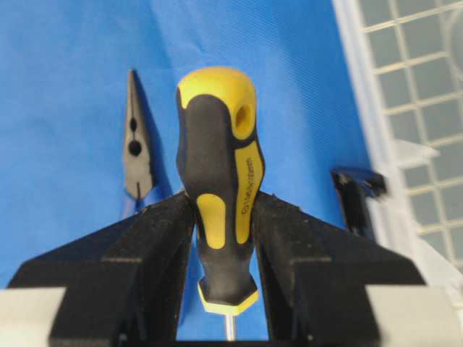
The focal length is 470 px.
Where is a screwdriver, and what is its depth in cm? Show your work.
Location: (218, 188)
Edges: (184, 187), (259, 187)
Size in pixels = 259 − 184 = 75 px
Actual size ≈ 2.1 cm
Depth = focal length × actual size ÷ size in pixels = 470 × 2.1 ÷ 75 = 13.2 cm
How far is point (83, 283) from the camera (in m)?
0.081
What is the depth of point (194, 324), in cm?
29.3
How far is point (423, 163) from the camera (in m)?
0.270
